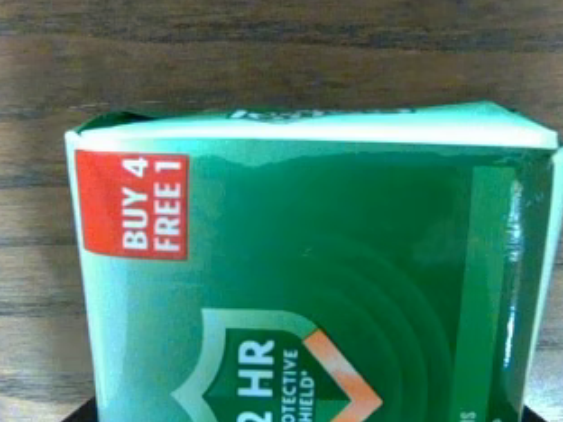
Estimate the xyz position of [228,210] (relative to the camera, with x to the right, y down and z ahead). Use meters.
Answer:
(-0.006, 0.000, 0.061)

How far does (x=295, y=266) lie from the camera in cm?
6.2

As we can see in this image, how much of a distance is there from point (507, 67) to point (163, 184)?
5.2 centimetres

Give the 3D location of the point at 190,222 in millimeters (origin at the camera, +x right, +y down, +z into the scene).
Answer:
(-10, 1, 61)

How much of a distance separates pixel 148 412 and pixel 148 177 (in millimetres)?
28

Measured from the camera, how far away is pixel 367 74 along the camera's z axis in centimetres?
8.3

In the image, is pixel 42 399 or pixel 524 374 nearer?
pixel 524 374

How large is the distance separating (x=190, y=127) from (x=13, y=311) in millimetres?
56

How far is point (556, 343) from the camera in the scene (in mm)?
94

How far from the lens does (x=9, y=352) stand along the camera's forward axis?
0.100 m

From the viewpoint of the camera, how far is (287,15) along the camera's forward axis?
0.081 m

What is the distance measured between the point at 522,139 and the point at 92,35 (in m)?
0.060

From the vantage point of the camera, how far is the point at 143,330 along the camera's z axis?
2.57 inches

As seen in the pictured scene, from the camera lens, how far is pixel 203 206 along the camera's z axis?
0.061 meters

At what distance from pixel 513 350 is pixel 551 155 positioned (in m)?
0.022

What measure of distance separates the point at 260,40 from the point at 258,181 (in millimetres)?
31

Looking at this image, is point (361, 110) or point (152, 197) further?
point (361, 110)

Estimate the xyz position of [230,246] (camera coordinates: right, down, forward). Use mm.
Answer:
(-5, 4, 62)

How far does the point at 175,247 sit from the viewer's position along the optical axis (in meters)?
0.062

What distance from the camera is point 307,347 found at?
64mm
